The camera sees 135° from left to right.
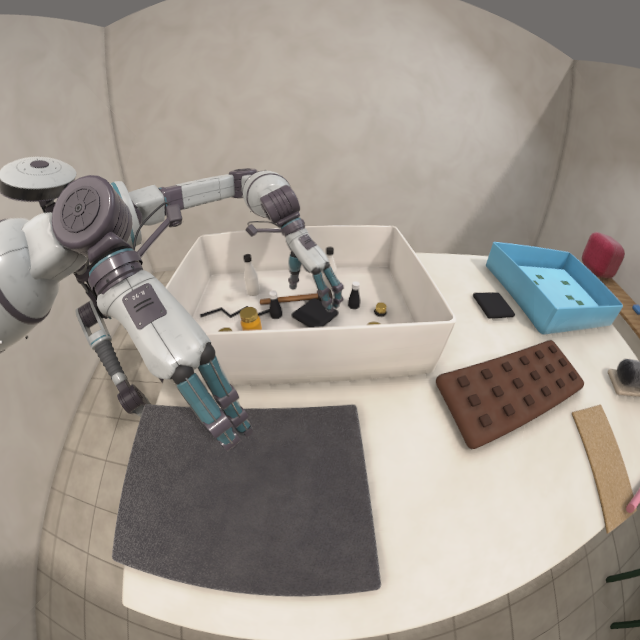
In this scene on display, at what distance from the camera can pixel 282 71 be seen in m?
1.448

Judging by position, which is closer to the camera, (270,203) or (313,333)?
(313,333)

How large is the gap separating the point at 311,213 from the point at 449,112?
157.7cm

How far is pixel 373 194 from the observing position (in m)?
2.216

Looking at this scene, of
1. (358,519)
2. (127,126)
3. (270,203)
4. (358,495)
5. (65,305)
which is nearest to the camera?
(358,519)

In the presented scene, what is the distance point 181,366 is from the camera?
0.220m

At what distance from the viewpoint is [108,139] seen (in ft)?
4.858

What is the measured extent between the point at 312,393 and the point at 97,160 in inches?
96.79

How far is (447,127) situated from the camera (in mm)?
1763

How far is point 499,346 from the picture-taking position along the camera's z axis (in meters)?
0.750

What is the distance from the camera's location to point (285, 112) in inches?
66.59

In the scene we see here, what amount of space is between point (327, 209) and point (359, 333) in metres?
2.013

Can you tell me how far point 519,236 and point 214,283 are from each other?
3.231 meters

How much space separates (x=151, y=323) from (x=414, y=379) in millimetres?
630

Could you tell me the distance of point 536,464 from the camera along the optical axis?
455mm

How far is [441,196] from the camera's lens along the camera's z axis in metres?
2.220

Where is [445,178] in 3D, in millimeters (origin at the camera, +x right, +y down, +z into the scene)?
(1157, -1304, 2096)

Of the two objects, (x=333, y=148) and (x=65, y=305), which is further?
(x=333, y=148)

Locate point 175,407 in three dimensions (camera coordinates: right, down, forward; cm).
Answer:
(-36.0, 21.8, 58.9)

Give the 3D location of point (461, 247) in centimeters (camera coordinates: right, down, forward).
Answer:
(152.8, -78.3, 260.2)

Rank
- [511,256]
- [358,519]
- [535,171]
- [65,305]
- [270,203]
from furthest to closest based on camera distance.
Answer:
[535,171], [65,305], [511,256], [270,203], [358,519]

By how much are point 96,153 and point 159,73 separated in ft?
2.727
